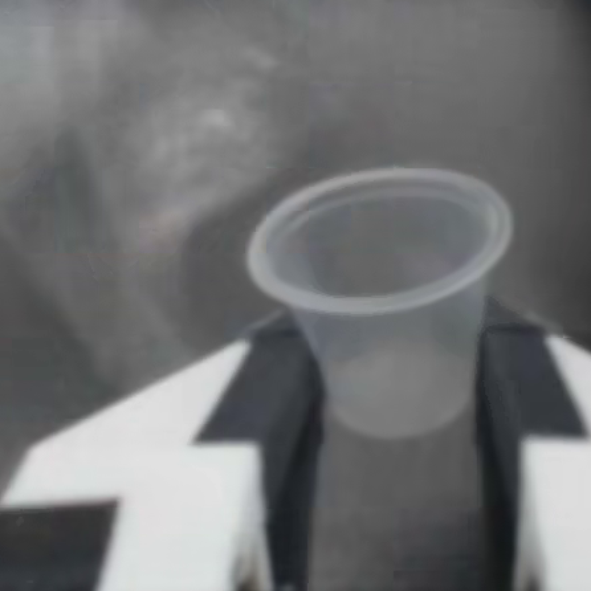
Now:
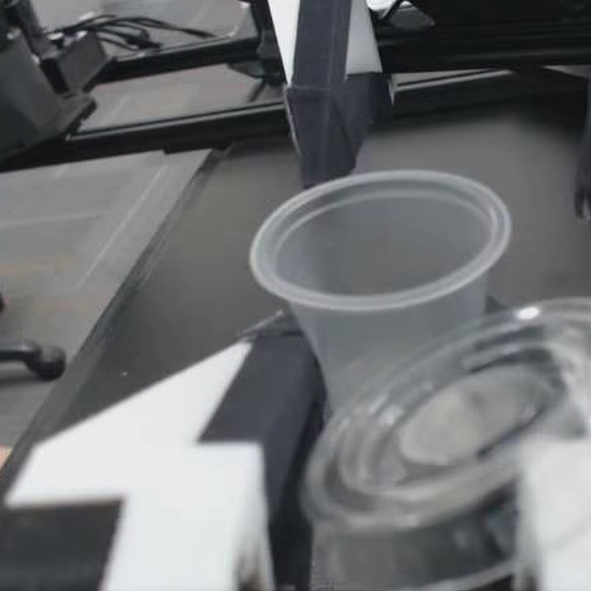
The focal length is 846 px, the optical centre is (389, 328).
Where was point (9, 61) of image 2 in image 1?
out of view
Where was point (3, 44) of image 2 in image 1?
out of view
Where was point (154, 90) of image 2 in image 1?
out of view
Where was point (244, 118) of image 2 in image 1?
out of view
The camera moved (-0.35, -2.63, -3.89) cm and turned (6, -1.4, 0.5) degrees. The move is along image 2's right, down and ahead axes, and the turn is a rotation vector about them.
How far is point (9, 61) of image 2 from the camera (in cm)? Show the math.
Same point in image 1: out of view, so can't triangulate
Estimated depth ≈ 64.5 cm
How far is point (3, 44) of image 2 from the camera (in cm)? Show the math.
Same point in image 1: out of view, so can't triangulate
Estimated depth ≈ 64.3 cm
